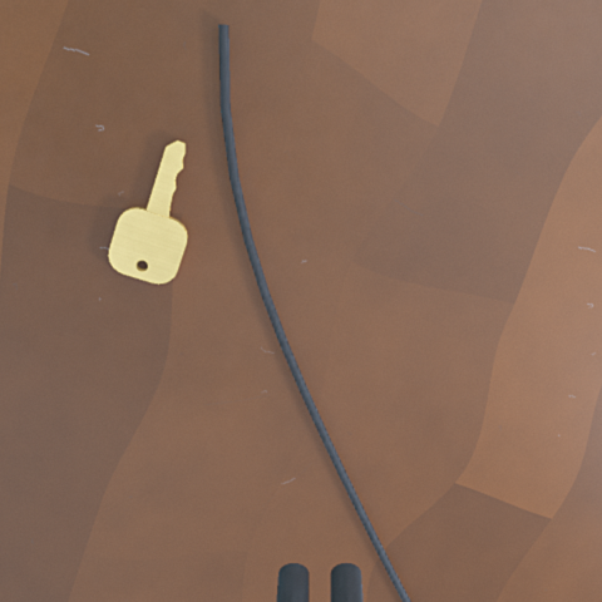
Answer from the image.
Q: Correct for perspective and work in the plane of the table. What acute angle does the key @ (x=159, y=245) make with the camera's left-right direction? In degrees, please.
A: about 70 deg
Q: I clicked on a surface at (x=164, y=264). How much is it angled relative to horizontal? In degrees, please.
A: about 0 deg
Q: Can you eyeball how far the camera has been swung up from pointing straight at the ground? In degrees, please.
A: about 19 deg
